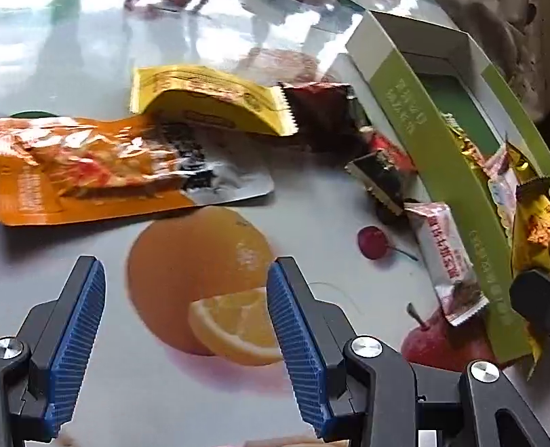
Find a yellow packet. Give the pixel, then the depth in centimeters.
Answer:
[213,100], 18.2 centimeters

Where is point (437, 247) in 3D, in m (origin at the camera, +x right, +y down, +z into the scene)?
(0.089, 0.015, 0.214)

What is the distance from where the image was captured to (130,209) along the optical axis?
0.524 feet

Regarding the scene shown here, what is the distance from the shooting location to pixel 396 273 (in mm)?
212

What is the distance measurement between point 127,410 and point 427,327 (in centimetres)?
15.0

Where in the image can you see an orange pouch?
[104, 175]

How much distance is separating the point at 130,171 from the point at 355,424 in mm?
131

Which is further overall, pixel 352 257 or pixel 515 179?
pixel 515 179

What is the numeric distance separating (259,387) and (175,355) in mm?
35

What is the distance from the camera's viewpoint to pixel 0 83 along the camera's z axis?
15.9 centimetres

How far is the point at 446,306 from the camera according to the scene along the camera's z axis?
0.208m

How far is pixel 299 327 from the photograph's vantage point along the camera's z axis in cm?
9.3

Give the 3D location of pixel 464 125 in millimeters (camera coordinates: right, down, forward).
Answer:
(158, -73, 311)

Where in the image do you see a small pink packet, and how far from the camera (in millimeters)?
(450,256), 212 millimeters

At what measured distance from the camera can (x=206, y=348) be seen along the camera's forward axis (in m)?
0.153

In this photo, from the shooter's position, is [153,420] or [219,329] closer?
[153,420]

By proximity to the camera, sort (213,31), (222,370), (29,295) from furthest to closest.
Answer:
(213,31) → (222,370) → (29,295)

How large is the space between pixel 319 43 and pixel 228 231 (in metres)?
0.175

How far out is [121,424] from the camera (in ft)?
0.420

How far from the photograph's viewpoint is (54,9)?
194 mm
